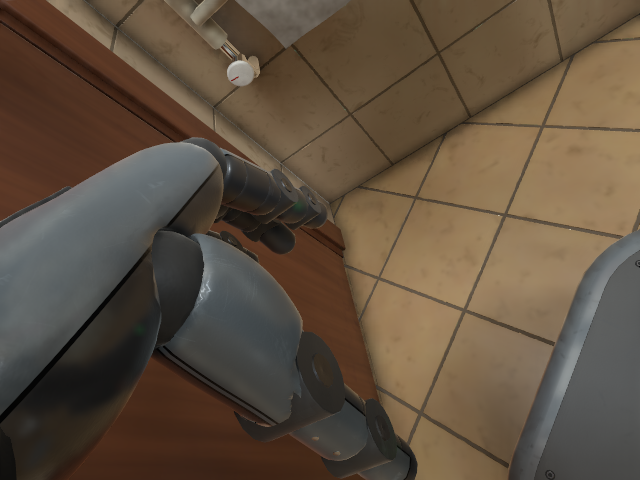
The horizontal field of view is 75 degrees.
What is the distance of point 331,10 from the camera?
0.551 metres

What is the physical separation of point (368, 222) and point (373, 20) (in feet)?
1.407

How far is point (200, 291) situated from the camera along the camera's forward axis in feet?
0.275

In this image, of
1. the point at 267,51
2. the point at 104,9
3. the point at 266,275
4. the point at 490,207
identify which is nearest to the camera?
the point at 266,275

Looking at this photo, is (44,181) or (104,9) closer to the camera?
(44,181)

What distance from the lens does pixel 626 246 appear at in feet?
1.443

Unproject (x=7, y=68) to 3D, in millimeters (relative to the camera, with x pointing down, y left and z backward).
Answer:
(-180, 328, -435)

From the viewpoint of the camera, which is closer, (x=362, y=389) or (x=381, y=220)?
(x=362, y=389)

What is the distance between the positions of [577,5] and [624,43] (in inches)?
5.00

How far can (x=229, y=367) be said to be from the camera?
0.089 m

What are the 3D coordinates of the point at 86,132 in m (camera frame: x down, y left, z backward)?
(-0.126, 0.273, -0.485)

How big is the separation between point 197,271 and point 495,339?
2.381 feet

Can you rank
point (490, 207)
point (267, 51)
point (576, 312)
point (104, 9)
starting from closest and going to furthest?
point (576, 312)
point (104, 9)
point (267, 51)
point (490, 207)

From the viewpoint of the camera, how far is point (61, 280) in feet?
0.204

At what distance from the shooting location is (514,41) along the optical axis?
79.4 centimetres

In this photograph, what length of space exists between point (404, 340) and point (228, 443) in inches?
17.77

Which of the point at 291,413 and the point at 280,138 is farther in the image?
the point at 280,138

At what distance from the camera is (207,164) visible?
117 mm

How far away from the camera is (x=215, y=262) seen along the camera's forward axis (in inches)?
3.43

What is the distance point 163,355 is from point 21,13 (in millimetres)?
571

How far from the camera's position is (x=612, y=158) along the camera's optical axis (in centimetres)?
72.1

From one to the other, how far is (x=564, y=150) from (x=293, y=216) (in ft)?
2.526

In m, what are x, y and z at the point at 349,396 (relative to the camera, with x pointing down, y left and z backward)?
(0.045, -0.008, -0.118)
